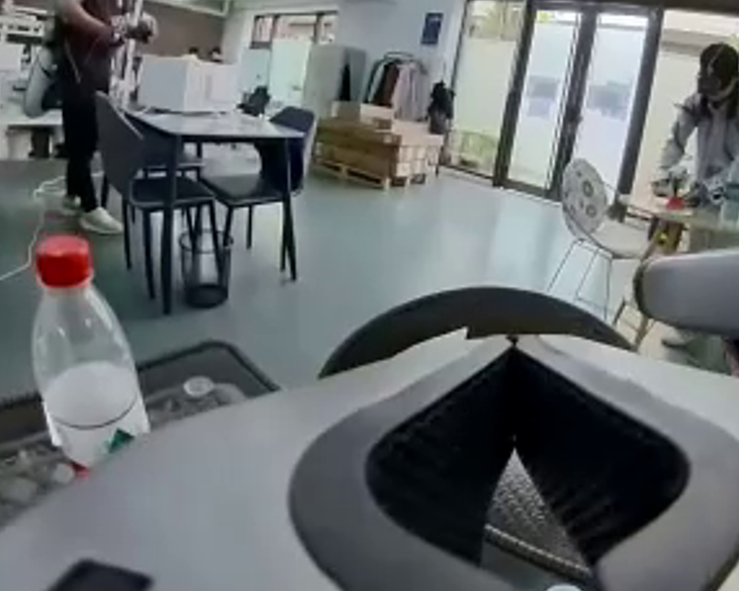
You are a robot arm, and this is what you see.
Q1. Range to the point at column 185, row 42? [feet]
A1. 20.4

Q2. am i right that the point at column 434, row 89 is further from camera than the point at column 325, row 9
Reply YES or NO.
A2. NO.

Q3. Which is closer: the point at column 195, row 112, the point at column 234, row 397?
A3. point at column 234, row 397

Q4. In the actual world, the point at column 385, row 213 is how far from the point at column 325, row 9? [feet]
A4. 15.1

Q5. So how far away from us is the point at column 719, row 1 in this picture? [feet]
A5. 6.3

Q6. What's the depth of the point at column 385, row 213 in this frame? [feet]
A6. 10.3

